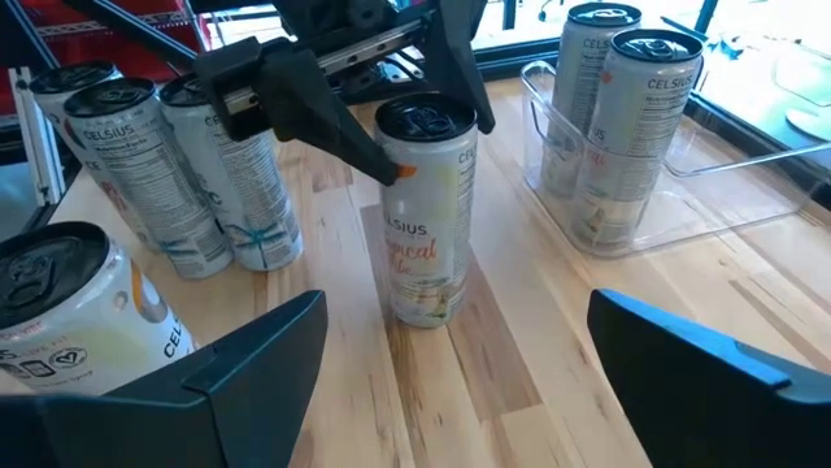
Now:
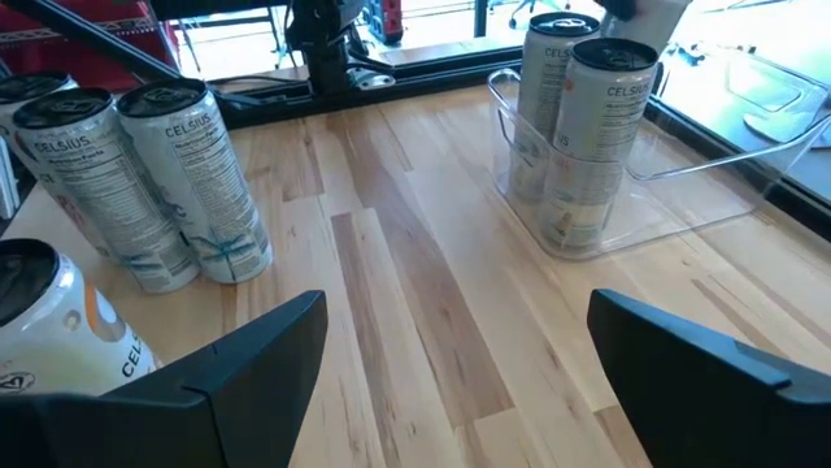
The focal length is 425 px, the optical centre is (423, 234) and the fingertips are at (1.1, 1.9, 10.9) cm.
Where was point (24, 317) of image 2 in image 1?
[78, 296]
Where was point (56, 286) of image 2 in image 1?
[106, 268]
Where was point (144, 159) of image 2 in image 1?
[184, 147]
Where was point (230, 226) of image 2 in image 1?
[263, 215]
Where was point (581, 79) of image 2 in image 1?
[619, 72]
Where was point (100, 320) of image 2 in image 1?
[145, 301]
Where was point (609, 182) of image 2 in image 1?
[646, 178]
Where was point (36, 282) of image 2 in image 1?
[87, 263]
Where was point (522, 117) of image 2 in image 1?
[556, 110]
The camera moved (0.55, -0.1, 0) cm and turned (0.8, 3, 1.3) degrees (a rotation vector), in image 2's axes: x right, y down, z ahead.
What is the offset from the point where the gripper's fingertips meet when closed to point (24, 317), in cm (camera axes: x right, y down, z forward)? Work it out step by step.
Match in image 1: (78, 296)
Lens distortion: small
Without the rotation = (78, 296) rotated by (-0.8, -3, -1.3) degrees = (40, 314)
Disparity in x = 40 - 24 = 16 px
Pixels from centre = 40 - 423 = -383 px
Depth = (focal length * move right - pixels from centre * move ahead) / disparity = (425 * 0.55 - (-383) * 0) / 16 = (233.75 - 0) / 16 = 233.75 / 16 = 14.6 cm
Right of the camera: about -13.9 cm
Down from the camera: about 2.9 cm
From the fingertips = (right, down, depth) - fingertips = (-13.9, 2.9, 14.6) - (1.1, 1.9, 10.9) = (-15.0, 1.0, 3.7) cm
Would closing now pinch that exact spot? no
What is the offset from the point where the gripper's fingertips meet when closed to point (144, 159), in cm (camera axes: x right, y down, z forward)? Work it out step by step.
Match in image 1: (184, 147)
Lens distortion: small
Without the rotation = (184, 147) rotated by (-0.8, -3, -1.3) degrees = (153, 156)
Disparity in x = 153 - 144 = 9 px, too small to triangulate
Estimated depth: about 27.2 cm
Right of the camera: about -18.1 cm
Down from the camera: about -4.9 cm
From the fingertips = (right, down, depth) - fingertips = (-18.1, -4.9, 27.2) - (1.1, 1.9, 10.9) = (-19.2, -6.8, 16.3) cm
Would closing now pinch that exact spot? no
